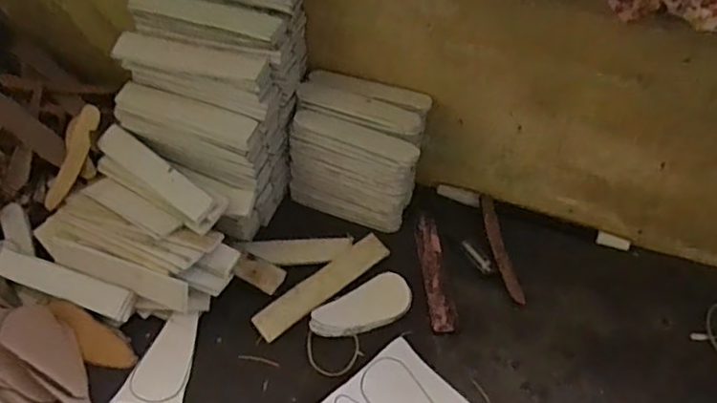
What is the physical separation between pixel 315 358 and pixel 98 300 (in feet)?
0.479

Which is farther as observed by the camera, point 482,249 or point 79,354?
point 482,249

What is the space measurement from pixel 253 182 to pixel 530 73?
0.198m

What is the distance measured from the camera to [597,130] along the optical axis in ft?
1.244

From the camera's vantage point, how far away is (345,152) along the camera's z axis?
1.332 ft

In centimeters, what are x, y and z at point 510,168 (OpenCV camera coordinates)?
(11.2, -2.4, 42.9)

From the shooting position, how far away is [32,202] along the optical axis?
445 millimetres

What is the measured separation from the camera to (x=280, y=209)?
1.495ft

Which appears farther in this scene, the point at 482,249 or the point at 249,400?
the point at 482,249

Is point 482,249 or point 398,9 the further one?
point 482,249

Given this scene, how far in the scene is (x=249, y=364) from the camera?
14.64 inches

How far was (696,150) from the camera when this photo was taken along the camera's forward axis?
14.34 inches

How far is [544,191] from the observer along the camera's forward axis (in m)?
0.432

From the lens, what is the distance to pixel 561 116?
383 mm

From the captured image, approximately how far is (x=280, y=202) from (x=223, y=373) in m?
0.140

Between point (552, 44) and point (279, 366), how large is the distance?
26.2 centimetres

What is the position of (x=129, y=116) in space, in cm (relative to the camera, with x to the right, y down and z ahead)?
(-16.5, -6.1, 41.8)

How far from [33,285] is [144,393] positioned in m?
0.115

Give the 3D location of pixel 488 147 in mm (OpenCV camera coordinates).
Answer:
(95, -39, 422)

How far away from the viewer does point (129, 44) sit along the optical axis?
0.394 m

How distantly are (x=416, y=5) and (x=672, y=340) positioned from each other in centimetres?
27.7
